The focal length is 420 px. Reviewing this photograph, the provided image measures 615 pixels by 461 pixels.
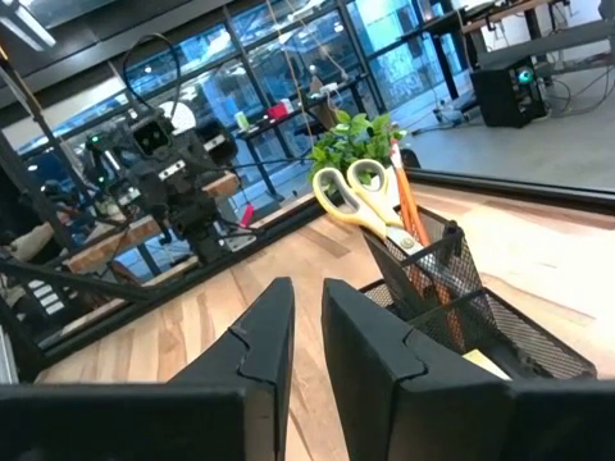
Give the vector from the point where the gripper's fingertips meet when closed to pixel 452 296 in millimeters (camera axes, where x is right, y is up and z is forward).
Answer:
(109, -33, 221)

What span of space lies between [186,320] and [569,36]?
3.35m

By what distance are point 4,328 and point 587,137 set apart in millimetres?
2917

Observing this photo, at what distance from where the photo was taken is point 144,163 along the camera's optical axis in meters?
0.57

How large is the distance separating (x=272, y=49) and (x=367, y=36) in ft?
2.82

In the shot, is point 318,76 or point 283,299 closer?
point 283,299

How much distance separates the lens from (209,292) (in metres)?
0.68

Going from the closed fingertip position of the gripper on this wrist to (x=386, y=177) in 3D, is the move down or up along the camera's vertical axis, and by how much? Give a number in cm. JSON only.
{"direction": "up", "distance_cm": 6.9}

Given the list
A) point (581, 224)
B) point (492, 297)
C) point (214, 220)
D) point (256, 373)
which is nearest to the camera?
point (256, 373)

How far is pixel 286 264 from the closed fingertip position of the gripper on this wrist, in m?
0.54

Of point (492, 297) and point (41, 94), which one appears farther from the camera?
point (41, 94)

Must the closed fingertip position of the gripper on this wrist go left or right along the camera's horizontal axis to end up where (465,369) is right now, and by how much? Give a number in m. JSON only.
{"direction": "right", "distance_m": 0.022}

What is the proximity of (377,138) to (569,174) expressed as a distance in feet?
6.82

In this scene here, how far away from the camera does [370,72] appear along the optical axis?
368.6 cm

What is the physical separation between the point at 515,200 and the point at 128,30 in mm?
3373

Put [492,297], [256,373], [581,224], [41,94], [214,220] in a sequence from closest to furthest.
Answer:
1. [256,373]
2. [492,297]
3. [581,224]
4. [214,220]
5. [41,94]

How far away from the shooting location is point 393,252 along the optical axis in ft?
1.17

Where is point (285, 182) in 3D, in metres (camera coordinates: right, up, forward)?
(-0.200, 0.414, 3.603)

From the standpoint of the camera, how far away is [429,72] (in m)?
3.88

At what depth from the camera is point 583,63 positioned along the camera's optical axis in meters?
3.10

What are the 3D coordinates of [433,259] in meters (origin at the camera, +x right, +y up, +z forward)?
(0.096, -0.022, 0.327)

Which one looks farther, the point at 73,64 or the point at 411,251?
the point at 73,64

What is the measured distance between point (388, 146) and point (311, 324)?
25.4cm

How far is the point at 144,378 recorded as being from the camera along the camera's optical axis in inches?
20.21

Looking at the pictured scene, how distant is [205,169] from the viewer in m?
0.57

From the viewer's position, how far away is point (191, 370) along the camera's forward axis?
6.1 cm

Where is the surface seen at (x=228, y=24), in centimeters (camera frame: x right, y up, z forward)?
(-64.0, 166.3, 331.7)
